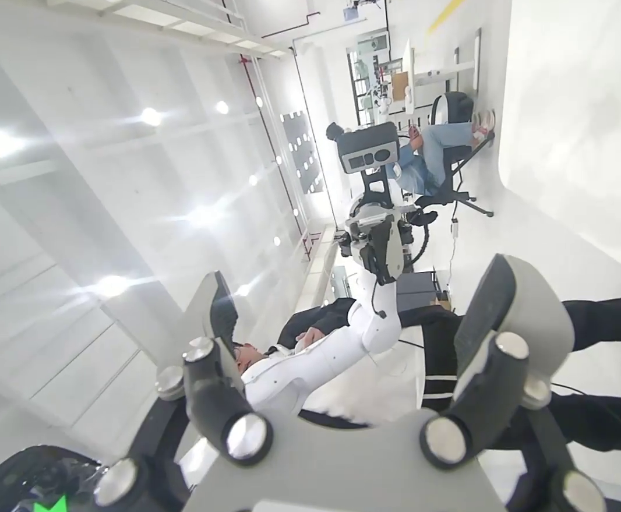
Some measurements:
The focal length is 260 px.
<question>Determine whether pixel (x=278, y=50) is positioned at a distance of less than 10 meters from the camera. Return a boolean.</question>
<answer>true</answer>
<question>Determine whether pixel (x=259, y=62) is positioned at a distance of less than 3 meters from the camera. Return a boolean.</question>
<answer>false</answer>
<question>Determine whether pixel (x=274, y=41) is positioned at a distance of less than 4 meters from the camera. Return a boolean.</question>
<answer>false</answer>
<question>Determine whether pixel (x=58, y=156) is positioned at a distance of less than 7.8 meters from the camera. Return a boolean.</question>
<answer>true</answer>
<question>Determine whether pixel (x=587, y=430) is positioned at a distance of less than 0.25 meters from the camera. Return a boolean.</question>
<answer>false</answer>
